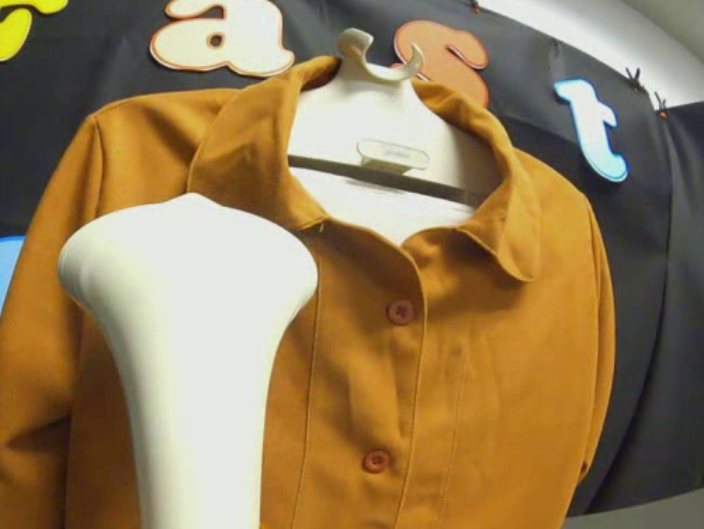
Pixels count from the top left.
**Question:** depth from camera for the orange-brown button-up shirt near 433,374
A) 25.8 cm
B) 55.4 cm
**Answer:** A) 25.8 cm

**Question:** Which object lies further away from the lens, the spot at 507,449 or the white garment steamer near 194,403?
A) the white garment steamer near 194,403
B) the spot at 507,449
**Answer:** B) the spot at 507,449

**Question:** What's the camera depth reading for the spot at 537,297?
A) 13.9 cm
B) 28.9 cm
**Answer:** B) 28.9 cm

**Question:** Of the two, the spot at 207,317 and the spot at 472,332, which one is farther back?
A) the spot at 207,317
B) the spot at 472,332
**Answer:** B) the spot at 472,332

